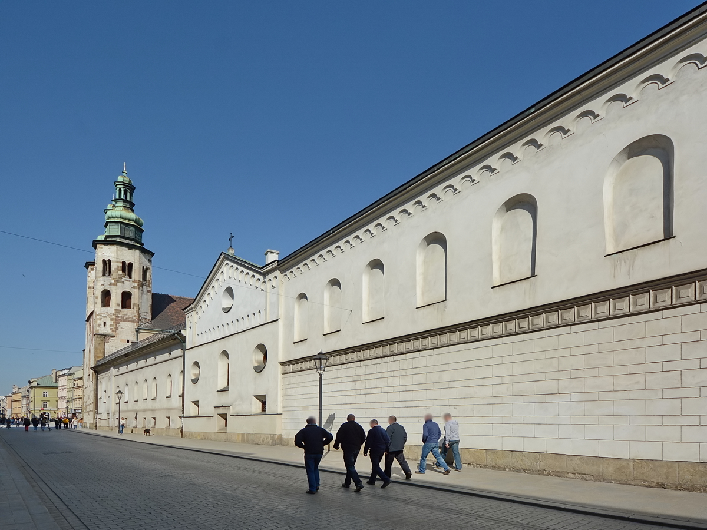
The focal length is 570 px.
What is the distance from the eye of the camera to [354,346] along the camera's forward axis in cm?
2048

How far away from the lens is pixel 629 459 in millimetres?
11039

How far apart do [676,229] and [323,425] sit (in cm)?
1492

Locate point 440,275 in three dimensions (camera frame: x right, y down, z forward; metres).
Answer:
(2.66, 0.31, 17.19)

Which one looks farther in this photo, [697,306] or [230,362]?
[230,362]

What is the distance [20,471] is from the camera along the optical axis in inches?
610

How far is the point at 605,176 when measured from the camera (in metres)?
12.4

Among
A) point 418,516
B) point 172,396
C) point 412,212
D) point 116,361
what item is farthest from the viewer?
point 116,361

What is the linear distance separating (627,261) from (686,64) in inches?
157

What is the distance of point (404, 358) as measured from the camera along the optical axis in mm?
17891

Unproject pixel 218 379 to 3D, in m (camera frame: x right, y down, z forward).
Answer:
(-7.55, 6.42, 31.75)

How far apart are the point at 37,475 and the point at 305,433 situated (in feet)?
28.0

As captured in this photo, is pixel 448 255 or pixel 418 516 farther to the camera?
pixel 448 255

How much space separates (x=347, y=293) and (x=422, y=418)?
637 centimetres

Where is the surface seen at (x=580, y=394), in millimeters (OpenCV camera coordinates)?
(4878, 2797, 12195)

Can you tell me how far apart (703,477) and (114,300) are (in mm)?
59083

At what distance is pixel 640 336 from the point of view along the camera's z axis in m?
11.2

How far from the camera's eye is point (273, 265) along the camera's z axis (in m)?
27.0

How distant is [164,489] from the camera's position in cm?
1151

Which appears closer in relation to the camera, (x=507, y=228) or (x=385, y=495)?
(x=385, y=495)

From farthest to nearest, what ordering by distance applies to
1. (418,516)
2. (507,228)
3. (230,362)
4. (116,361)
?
(116,361), (230,362), (507,228), (418,516)

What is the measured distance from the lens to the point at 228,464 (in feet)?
56.1

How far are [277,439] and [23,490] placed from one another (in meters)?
14.1
